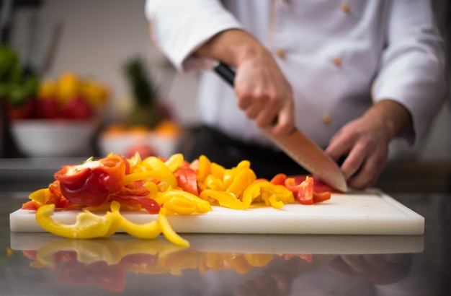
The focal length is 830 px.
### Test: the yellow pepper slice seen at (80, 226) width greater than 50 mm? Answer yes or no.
No

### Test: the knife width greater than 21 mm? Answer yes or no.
Yes

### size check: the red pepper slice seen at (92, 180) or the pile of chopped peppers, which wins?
pile of chopped peppers

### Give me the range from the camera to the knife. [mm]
1299

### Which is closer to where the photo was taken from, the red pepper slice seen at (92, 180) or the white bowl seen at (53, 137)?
red pepper slice

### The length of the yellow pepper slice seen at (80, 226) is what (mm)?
99

